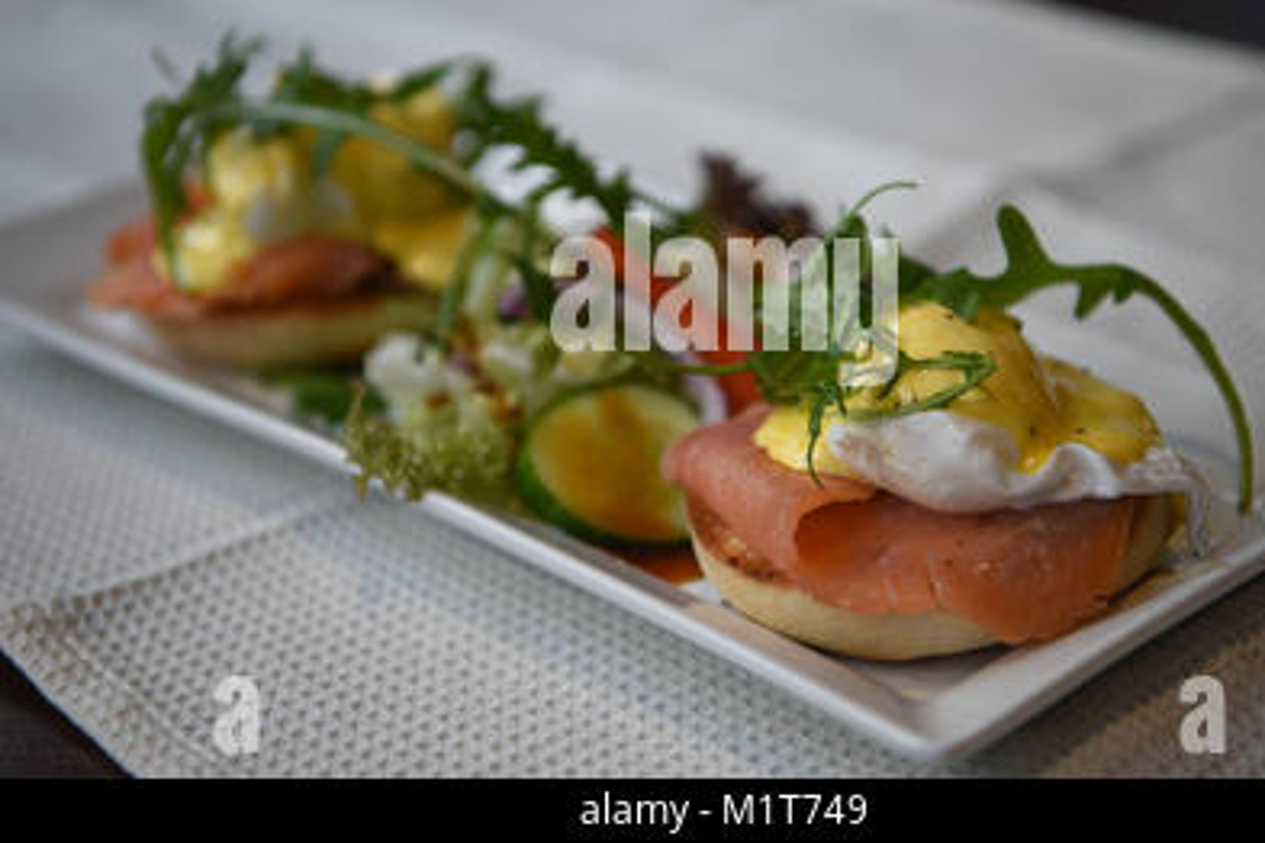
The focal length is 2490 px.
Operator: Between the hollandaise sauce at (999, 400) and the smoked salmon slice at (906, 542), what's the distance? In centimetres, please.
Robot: ~3.0 cm
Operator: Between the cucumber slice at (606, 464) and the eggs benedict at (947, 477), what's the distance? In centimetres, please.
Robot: ~9.1 cm
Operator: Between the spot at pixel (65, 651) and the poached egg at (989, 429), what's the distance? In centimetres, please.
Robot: ~17.9 cm
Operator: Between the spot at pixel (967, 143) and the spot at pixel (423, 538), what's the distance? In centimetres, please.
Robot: ~28.6 cm
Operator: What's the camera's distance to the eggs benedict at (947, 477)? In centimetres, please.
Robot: ~43.0 cm
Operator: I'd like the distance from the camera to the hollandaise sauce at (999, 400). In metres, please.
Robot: ~0.437 m
